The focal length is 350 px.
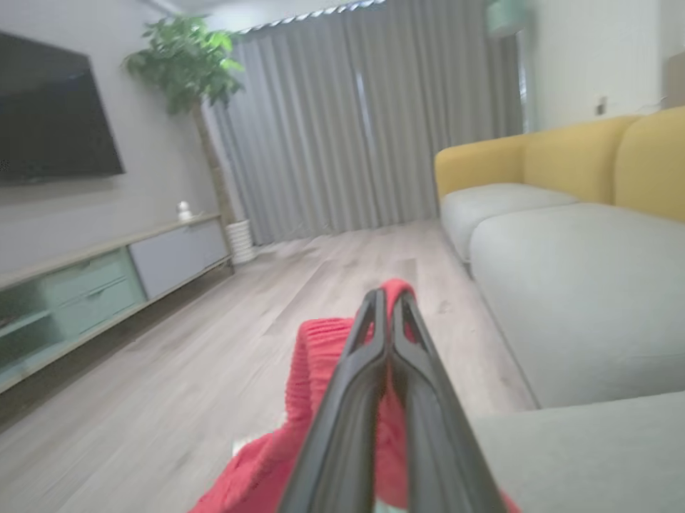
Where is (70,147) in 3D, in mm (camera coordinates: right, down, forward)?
(-1444, -581, 2029)

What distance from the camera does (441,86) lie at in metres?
3.255

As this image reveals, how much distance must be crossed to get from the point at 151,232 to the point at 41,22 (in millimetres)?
1272

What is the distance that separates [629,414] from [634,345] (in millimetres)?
210

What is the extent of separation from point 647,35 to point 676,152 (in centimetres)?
87.9

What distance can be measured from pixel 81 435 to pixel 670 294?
1630mm

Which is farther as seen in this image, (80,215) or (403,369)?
(80,215)

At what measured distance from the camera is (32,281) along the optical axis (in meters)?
1.511

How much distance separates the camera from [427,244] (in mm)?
2604

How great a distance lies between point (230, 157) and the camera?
3.784 m

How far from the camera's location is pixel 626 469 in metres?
0.254

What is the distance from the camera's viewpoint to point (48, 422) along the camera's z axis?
4.254 ft

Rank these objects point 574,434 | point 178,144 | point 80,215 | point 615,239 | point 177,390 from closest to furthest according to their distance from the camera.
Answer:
point 574,434 < point 615,239 < point 177,390 < point 80,215 < point 178,144

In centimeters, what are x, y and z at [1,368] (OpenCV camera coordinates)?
(-124.0, 40.7, 134.7)

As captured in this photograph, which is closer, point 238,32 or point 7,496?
point 7,496

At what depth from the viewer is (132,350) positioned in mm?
1797

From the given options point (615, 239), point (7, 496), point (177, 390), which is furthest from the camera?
point (177, 390)

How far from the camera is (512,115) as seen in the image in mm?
3193

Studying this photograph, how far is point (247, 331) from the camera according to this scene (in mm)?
1726

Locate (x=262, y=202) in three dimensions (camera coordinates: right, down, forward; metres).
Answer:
(-0.821, -0.562, 3.842)

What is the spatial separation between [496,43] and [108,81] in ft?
10.115

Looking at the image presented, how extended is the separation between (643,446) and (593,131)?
165.7 centimetres

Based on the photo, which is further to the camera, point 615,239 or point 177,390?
point 177,390
